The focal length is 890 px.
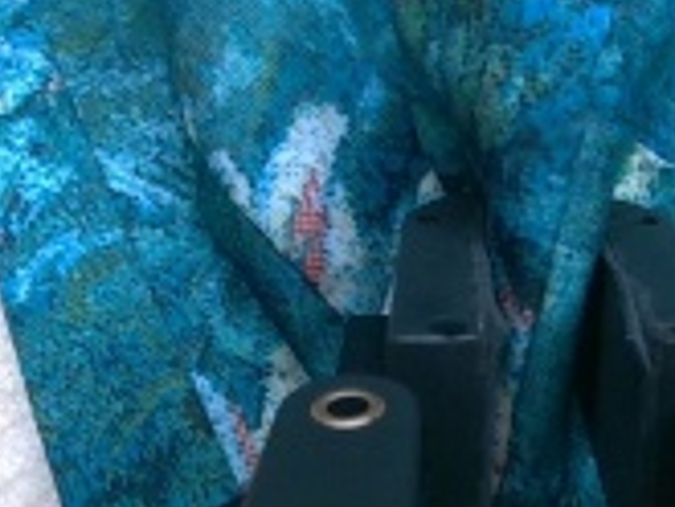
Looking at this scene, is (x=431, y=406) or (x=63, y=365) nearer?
(x=431, y=406)

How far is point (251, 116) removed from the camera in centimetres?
10.4

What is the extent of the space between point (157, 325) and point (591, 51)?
0.057 m

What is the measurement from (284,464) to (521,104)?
0.051 metres

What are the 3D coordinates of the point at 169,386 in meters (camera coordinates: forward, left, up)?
(0.095, 0.017, -0.014)

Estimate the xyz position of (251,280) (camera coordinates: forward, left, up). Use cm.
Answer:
(10.1, 0.9, -0.3)

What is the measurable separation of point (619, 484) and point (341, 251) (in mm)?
39

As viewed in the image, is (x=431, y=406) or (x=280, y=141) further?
(x=280, y=141)

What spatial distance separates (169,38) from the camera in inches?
4.46

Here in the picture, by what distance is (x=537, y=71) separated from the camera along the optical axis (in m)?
0.097

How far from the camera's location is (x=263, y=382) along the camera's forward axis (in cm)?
9.6

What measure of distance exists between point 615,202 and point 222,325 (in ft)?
0.151

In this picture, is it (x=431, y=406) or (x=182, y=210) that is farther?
(x=182, y=210)

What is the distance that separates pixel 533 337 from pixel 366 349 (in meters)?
0.018

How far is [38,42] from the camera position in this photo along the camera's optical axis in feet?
0.398

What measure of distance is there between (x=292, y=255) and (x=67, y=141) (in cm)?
3.3

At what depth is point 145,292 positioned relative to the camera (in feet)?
0.330

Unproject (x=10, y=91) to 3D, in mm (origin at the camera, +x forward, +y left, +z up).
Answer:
(116, 40, 20)

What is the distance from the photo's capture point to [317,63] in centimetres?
11.0

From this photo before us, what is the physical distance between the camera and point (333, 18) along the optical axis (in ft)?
0.373

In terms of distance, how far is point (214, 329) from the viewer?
99 millimetres
